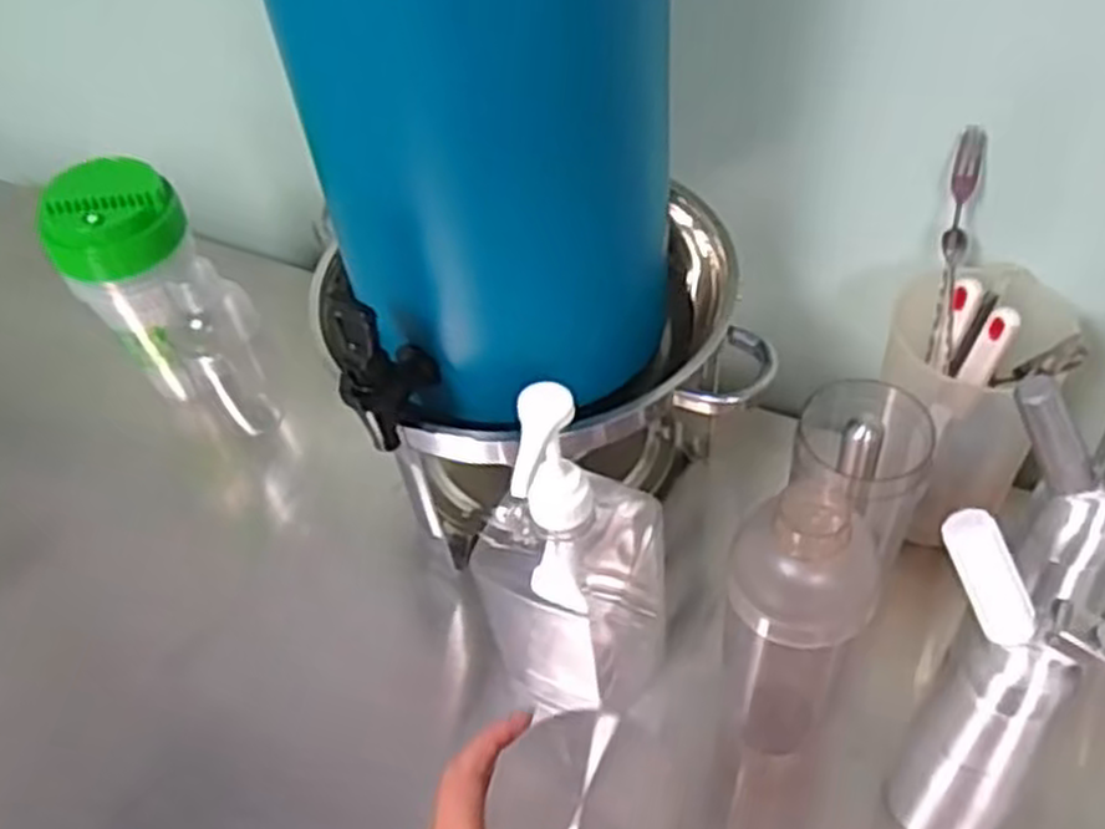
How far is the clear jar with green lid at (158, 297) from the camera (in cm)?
92.4
